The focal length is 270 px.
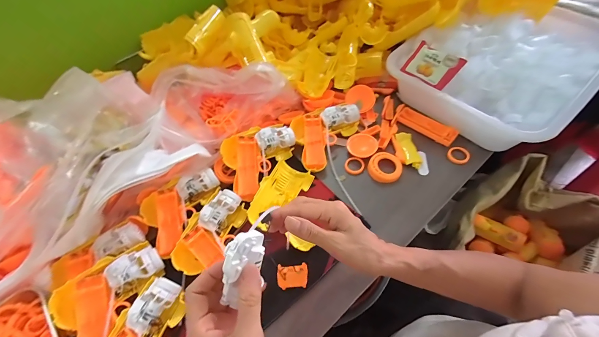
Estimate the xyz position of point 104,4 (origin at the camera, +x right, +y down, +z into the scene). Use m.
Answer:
(-0.523, -0.442, 0.721)

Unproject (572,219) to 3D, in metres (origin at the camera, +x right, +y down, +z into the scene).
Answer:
(0.749, 0.140, 0.735)

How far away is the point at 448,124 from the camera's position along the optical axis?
1.634ft

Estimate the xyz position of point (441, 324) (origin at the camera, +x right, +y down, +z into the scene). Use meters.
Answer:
(0.203, 0.224, 0.384)

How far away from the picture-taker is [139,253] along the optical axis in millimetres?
395

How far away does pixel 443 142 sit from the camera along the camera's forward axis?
1.628ft

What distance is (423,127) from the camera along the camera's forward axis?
51.6 cm

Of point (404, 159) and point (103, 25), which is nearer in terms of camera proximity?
point (404, 159)

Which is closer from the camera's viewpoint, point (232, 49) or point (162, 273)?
point (162, 273)

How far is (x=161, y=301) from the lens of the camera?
0.36 meters

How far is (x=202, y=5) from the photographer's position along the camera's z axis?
736 millimetres

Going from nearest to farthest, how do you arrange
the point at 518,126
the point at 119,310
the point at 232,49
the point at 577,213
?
the point at 119,310, the point at 518,126, the point at 232,49, the point at 577,213

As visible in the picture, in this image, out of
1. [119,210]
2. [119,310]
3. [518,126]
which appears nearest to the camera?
[119,310]

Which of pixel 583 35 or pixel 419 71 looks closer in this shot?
pixel 419 71

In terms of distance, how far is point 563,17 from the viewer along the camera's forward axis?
0.55 m

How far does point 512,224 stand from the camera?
79.3cm

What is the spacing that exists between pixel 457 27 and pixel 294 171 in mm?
404

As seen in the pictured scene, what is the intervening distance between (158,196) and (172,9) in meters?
0.58

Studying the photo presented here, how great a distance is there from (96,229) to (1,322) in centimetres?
16.5

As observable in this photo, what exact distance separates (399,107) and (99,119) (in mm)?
553

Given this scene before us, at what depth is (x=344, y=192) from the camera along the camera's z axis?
468 millimetres

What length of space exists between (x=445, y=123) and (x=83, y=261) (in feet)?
2.12

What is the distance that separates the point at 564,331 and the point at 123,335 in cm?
46.1
